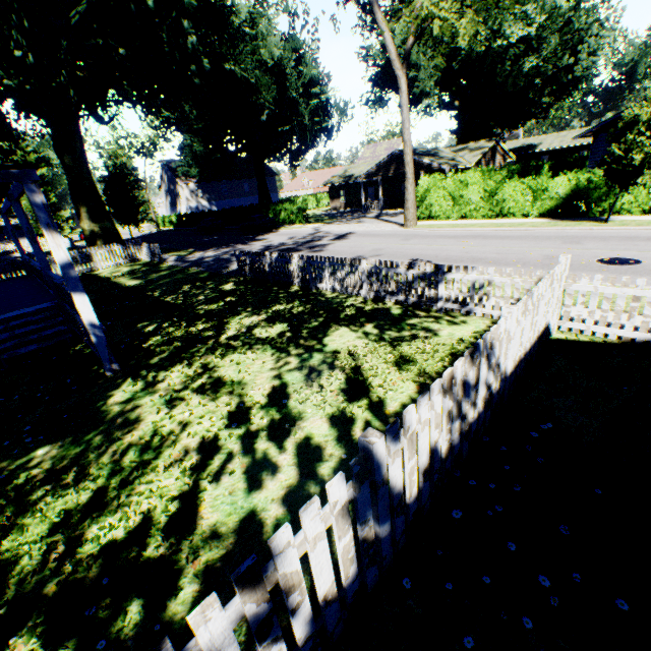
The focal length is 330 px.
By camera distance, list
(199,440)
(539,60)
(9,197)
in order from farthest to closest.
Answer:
1. (539,60)
2. (9,197)
3. (199,440)

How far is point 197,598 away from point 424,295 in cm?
778

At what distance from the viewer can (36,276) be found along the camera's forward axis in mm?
16047

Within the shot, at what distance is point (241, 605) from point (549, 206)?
23979 millimetres

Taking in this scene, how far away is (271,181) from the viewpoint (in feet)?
225

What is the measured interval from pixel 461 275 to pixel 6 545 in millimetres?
9026

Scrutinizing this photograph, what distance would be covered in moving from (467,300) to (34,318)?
1265 centimetres

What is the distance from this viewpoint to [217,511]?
13.1ft

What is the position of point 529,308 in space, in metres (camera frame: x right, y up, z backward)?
(3.12, 0.26, -4.98)

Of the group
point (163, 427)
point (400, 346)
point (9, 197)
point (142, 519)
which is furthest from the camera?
point (9, 197)

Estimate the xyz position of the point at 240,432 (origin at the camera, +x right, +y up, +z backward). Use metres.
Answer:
(-1.37, -1.73, -5.26)

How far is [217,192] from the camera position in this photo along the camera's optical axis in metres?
61.0

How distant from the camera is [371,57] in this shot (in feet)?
147

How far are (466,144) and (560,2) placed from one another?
14.9 meters

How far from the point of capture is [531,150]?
53.2 m

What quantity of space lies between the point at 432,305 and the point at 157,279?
594 inches

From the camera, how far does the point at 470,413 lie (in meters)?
4.04

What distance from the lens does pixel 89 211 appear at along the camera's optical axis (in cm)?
2333

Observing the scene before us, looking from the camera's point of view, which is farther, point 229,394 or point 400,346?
point 400,346

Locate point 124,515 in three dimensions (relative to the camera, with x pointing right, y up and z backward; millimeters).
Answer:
(-2483, -2345, -4023)

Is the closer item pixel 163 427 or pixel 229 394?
pixel 163 427

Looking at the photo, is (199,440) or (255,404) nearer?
(199,440)

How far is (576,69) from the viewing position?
3638 cm
